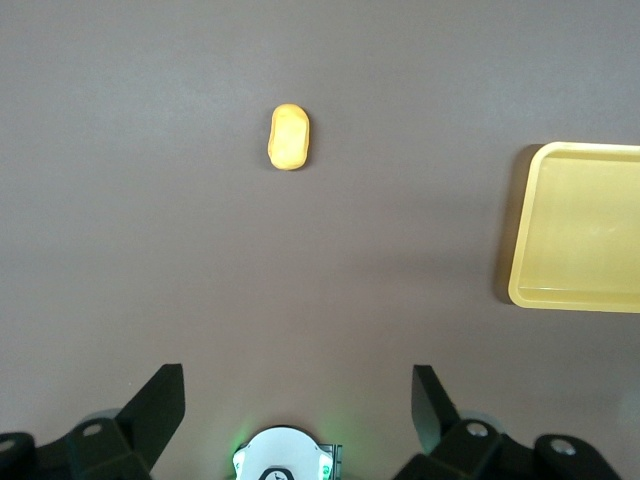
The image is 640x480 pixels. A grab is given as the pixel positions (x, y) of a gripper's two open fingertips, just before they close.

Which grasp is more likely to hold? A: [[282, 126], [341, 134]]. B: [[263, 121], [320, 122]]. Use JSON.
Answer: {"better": "B", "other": "finger_hits_object"}

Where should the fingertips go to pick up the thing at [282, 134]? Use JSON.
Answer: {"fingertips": [[264, 137], [316, 139]]}

